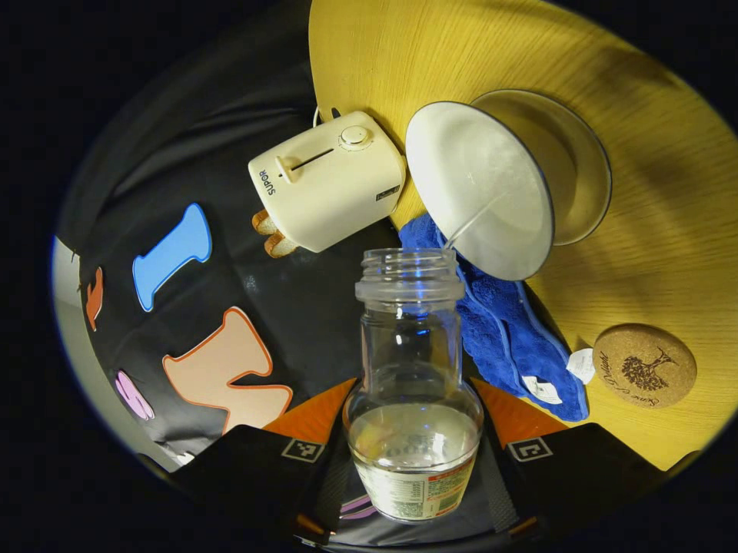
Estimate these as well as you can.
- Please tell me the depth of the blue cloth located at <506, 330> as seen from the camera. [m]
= 0.246
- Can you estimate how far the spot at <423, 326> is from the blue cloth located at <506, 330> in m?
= 0.215
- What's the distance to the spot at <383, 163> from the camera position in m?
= 0.233
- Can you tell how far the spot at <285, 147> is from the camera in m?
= 0.220
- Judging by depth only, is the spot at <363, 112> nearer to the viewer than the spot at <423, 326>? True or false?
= false
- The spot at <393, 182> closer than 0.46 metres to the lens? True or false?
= true
